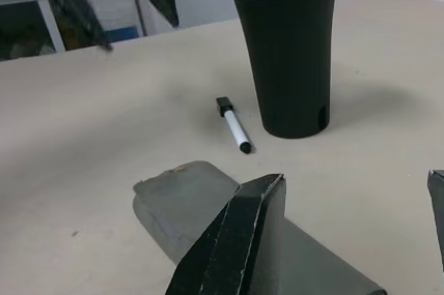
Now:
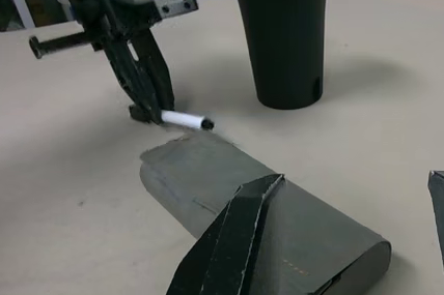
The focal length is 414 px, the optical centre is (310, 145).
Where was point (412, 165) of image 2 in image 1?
[418, 200]
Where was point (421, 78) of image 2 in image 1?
[432, 106]
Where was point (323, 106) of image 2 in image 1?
[329, 135]
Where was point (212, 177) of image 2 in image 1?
[203, 212]
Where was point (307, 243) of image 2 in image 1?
[295, 290]
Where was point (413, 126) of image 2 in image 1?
[421, 158]
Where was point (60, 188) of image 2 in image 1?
[55, 218]
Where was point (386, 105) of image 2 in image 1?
[394, 134]
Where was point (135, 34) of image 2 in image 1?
moved
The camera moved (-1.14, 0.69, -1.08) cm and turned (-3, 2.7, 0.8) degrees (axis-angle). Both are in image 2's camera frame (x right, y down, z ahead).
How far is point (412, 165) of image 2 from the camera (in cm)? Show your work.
In image 1: (418, 200)
Lens distortion: small
Corrected for the turn = (418, 200) rotated by (3, -2.7, -0.8) degrees = (397, 176)
Disparity in x = 397 - 412 = -15 px
Pixels from centre = 397 - 310 = 87 px
Depth = (focal length * move right - pixels from centre * move ahead) / disparity = (414 * (-1.14) - 87 * (-1.08)) / (-15) = (-471.96 - (-93.96)) / (-15) = -378 / (-15) = 25.2 cm
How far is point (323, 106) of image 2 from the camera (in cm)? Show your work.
In image 1: (329, 135)
Lens distortion: small
Corrected for the turn = (329, 135) rotated by (3, -2.7, -0.8) degrees = (309, 113)
Disparity in x = 309 - 323 = -14 px
Pixels from centre = 309 - 310 = -1 px
Depth = (focal length * move right - pixels from centre * move ahead) / disparity = (414 * (-1.14) - (-1) * (-1.08)) / (-14) = (-471.96 - 1.08) / (-14) = -473.04 / (-14) = 33.8 cm
